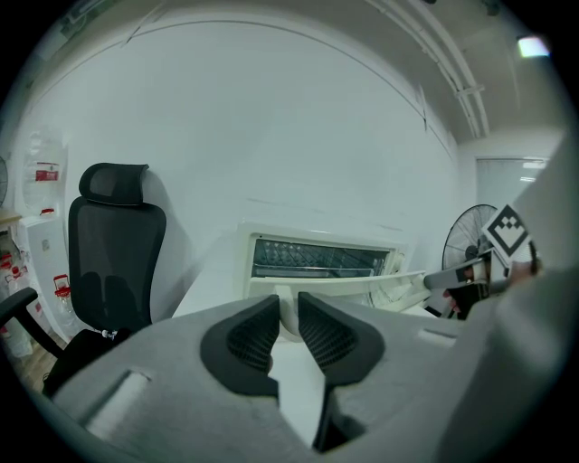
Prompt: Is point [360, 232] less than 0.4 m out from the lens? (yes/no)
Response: no

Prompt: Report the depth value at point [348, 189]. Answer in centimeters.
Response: 61.3 cm

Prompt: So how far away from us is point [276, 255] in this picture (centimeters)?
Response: 46.7 cm

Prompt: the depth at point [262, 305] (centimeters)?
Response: 8.8 cm

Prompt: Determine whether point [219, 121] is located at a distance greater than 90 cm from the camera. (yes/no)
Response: no

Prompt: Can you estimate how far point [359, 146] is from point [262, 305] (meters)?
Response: 0.782 m

